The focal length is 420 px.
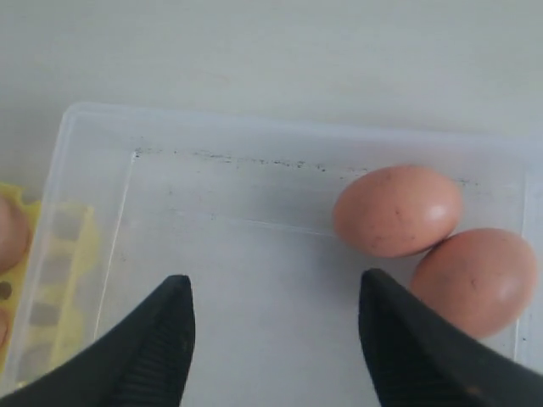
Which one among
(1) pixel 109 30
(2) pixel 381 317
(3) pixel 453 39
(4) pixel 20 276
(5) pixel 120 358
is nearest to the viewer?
(5) pixel 120 358

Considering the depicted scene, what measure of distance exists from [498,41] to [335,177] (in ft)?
0.397

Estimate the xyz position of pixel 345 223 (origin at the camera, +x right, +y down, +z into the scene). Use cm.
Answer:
(3.5, 1.7, 19.4)

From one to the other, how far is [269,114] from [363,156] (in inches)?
2.46

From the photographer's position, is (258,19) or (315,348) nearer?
(315,348)

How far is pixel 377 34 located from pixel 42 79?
222 millimetres

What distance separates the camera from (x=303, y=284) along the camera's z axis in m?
0.237

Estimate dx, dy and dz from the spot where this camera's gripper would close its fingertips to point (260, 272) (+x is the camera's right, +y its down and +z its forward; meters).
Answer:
(-0.007, 0.016, 0.122)

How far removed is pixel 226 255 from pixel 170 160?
0.070 m

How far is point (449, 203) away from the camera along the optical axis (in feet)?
0.589

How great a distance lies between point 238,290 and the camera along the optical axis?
0.795 feet

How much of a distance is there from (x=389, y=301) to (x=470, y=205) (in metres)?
0.151

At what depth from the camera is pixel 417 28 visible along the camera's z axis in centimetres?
25.1

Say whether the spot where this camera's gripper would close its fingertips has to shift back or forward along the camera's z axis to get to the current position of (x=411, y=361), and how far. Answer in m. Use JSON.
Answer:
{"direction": "back", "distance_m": 0.029}

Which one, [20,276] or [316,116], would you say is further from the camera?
[316,116]

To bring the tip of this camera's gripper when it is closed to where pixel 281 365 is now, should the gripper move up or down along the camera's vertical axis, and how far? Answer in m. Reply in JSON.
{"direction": "down", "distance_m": 0.065}

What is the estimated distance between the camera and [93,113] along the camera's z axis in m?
0.241

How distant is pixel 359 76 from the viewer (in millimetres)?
252

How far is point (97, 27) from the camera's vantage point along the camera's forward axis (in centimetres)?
28.7

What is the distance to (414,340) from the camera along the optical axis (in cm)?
8.8

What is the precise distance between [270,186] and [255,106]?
0.051 meters

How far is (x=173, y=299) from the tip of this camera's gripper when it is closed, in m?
0.030

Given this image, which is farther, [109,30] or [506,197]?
[109,30]

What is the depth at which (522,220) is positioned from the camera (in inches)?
8.76

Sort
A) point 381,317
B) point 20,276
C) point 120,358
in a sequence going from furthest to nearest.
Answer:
point 20,276 > point 381,317 > point 120,358

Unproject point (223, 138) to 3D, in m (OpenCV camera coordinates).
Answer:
(-0.029, -0.030, 0.259)

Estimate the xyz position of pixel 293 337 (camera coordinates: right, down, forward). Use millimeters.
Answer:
(13, 84, 233)
